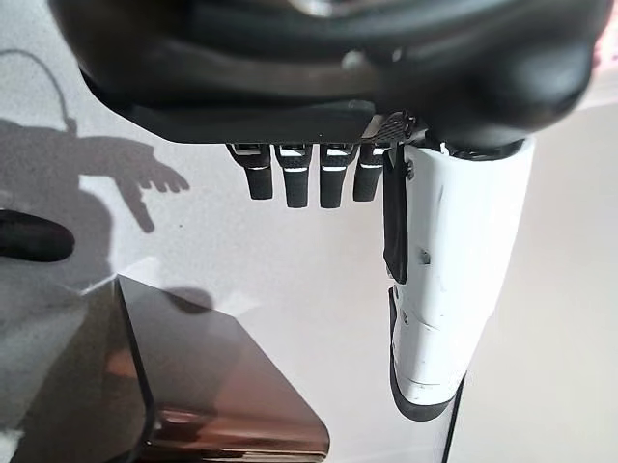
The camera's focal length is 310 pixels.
> Depth check: is pixel [63, 152] in front of pixel [540, 390] from the camera's point of view?
Yes
> If I'm looking through this camera, how far away is pixel [527, 394] (cm)? No need to be exact. Write numbers in words.
One hundred twenty centimetres
> How far is pixel [540, 390] away from pixel [527, 394] (cm)? No need to be exact. Write numbers in words.
Five centimetres
> I want the depth gap: how far behind pixel [216, 409] is pixel [368, 302] (cm)? No need to be exact. Write numbers in words.
Seventy centimetres
